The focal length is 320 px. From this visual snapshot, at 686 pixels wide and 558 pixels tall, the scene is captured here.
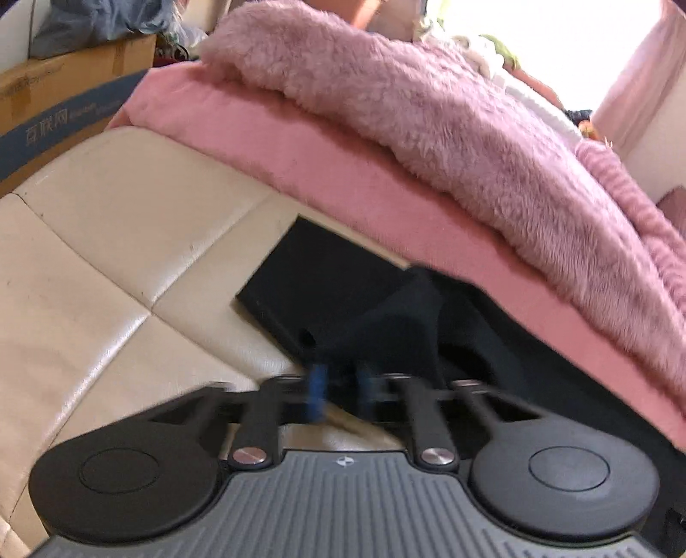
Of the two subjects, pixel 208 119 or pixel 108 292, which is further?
pixel 208 119

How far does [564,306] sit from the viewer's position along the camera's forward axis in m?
0.315

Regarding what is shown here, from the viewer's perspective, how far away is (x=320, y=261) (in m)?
0.233

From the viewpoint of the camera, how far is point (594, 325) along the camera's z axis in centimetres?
31.7

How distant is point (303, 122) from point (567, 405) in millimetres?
379

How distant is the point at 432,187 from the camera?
0.992 ft

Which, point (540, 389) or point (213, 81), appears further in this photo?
point (213, 81)

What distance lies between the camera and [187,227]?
0.215 metres

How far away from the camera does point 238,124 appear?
0.944 ft

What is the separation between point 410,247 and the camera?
0.288m

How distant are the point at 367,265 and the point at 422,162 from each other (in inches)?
5.10

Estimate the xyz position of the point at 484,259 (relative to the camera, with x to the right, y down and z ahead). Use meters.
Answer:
(0.144, -0.027, 0.302)

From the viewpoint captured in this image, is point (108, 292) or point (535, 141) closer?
point (108, 292)

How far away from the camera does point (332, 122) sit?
0.298 metres

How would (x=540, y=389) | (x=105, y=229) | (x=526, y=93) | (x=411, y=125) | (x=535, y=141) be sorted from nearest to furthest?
(x=105, y=229) → (x=540, y=389) → (x=411, y=125) → (x=535, y=141) → (x=526, y=93)

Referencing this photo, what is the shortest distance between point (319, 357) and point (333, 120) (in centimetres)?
24.5

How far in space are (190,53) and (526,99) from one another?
5.869 feet

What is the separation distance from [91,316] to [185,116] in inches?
9.66

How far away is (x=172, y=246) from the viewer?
20.1 cm

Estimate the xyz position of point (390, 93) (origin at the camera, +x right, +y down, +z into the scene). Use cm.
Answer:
(4.5, -18.4, 26.4)

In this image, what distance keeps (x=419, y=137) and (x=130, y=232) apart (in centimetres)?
26.2

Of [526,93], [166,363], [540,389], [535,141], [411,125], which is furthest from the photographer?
[526,93]

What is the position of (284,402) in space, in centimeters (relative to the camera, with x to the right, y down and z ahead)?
(-1.8, 3.5, 9.0)
